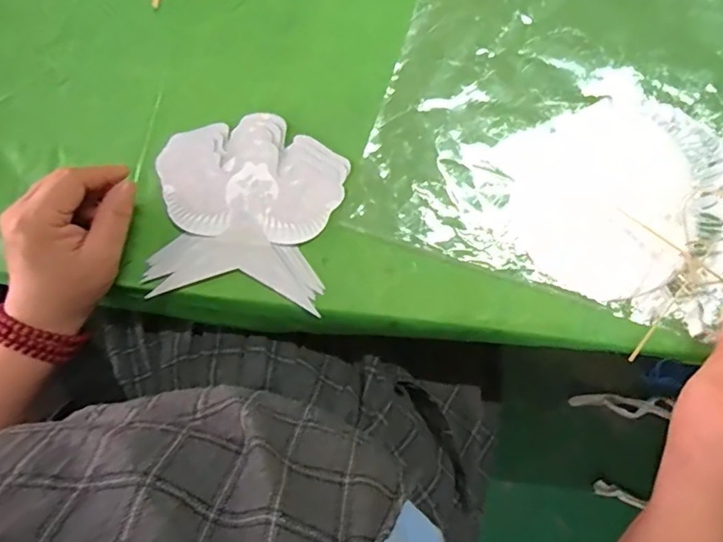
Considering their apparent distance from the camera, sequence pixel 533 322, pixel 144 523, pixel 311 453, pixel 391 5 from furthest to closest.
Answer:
1. pixel 391 5
2. pixel 533 322
3. pixel 311 453
4. pixel 144 523

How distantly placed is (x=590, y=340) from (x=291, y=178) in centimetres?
25.3

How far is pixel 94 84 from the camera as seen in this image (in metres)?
0.451

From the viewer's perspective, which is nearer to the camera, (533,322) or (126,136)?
(533,322)

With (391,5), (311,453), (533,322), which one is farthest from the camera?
(391,5)

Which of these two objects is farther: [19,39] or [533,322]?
[19,39]

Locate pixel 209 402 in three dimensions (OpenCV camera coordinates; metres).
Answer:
(-0.094, 0.082, 0.354)

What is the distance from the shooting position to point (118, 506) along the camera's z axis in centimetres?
26.2

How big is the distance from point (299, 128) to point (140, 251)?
15.1 centimetres

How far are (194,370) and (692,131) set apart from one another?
0.437 metres

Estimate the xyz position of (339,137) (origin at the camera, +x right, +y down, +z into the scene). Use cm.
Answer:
(-1.6, -10.4, 42.4)

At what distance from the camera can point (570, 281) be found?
1.284ft

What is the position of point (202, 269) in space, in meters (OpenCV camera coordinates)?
(-0.116, -0.001, 0.416)

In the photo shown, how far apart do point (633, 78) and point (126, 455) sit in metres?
0.427

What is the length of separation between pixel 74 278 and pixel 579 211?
14.14 inches

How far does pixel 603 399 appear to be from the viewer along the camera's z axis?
1013 millimetres

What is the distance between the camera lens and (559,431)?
40.54 inches

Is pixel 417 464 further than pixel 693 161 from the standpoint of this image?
Yes

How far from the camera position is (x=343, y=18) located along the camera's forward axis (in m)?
0.439

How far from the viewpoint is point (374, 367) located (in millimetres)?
470

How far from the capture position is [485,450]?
0.538 metres

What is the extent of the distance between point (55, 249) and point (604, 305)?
1.235 ft

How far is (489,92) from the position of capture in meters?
0.419
